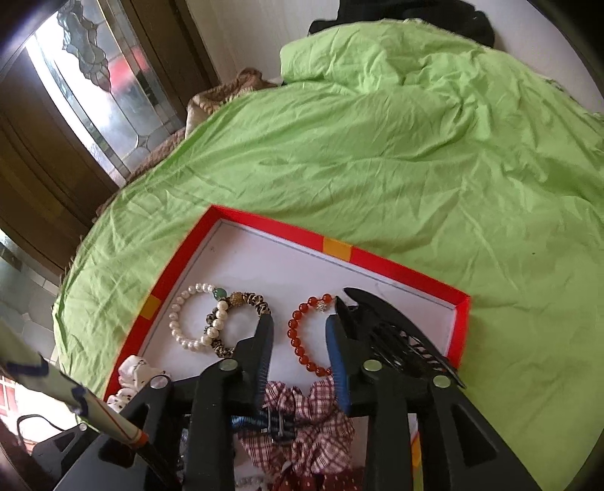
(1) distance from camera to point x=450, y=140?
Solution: 0.241 m
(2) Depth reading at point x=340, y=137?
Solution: 0.267 m
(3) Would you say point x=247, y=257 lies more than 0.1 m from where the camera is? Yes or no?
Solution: Yes
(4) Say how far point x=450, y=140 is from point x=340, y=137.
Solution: 0.160 m
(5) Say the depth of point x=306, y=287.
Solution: 0.198 m
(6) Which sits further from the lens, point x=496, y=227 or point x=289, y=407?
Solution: Point x=496, y=227
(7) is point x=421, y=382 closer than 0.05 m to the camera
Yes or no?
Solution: No
